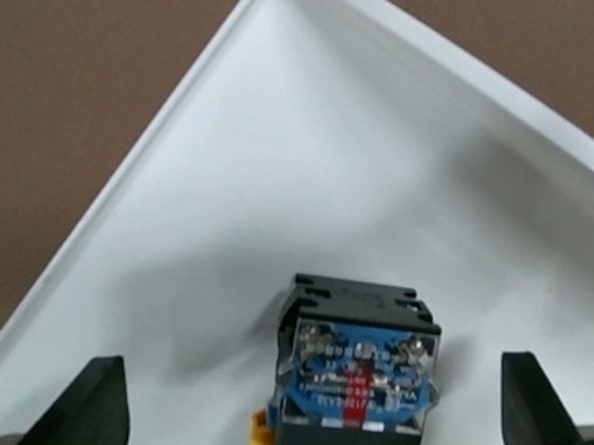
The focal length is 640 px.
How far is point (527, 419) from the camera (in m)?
0.124
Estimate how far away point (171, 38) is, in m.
0.229
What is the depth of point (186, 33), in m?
0.229
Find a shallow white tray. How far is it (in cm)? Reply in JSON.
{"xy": [321, 149], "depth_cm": 15.7}
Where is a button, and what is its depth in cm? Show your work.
Position in the image: (311, 402)
Edge pixels: (276, 376), (437, 398)
Size in pixels = √((437 − 276)² + (398 − 376)²) = 162 px
Physical size ≈ 3.7 cm
Distance from the camera = focal length × physical size ÷ size in pixels = 640 × 3.7 ÷ 162 = 14.6 cm
